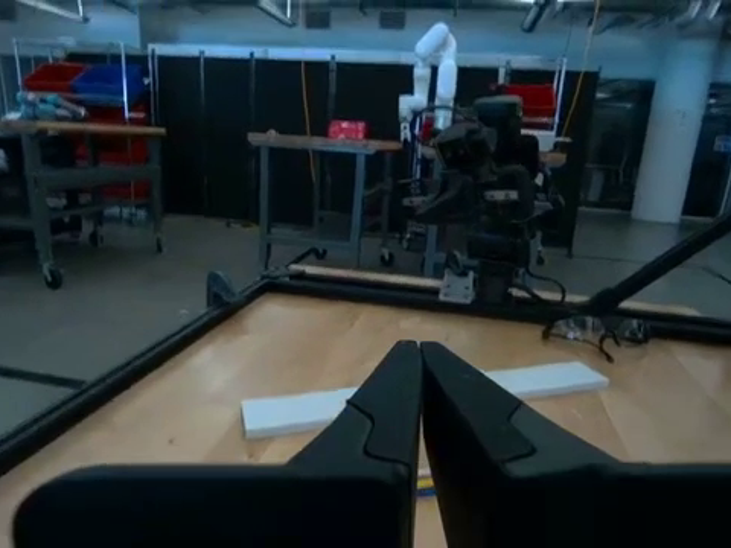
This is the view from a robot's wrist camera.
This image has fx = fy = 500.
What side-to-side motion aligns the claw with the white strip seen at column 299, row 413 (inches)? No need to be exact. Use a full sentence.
The lateral move that lines the hand up with the white strip seen at column 299, row 413 is 3 in left.

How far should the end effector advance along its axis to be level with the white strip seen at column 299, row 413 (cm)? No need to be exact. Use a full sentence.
The forward distance from the fingertips along the gripper's pointing direction to the white strip seen at column 299, row 413 is 28 cm.

